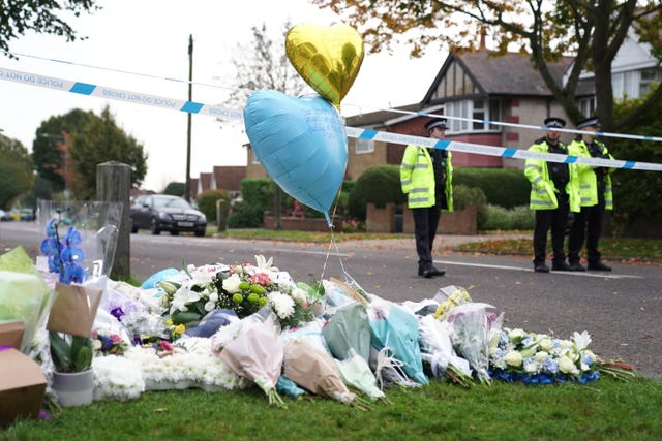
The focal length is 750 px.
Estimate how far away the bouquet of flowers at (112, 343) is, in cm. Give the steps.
Opposite edges: (93, 342), (127, 346)
Real span ≈ 18.2 cm
Apparent span = √((127 − 93)² + (346 − 342)²) = 34 px
Distance from the camera = focal length × real span / apparent span = 750 × 18.2 / 34 = 401.5 cm
